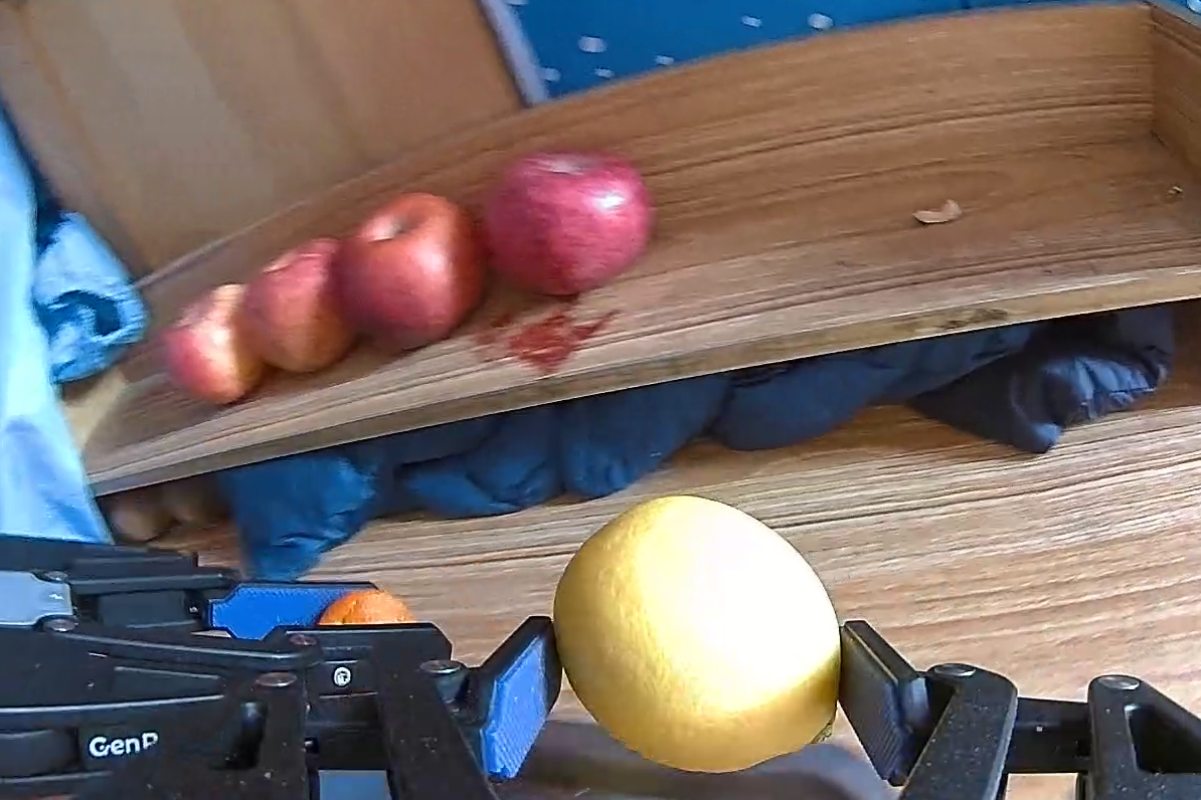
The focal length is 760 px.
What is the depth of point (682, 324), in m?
0.28
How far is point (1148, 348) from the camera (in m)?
0.25
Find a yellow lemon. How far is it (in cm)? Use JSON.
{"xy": [698, 640], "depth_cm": 12.2}
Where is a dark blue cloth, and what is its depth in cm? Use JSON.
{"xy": [1011, 382], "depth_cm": 26.7}
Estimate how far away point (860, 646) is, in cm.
12.7
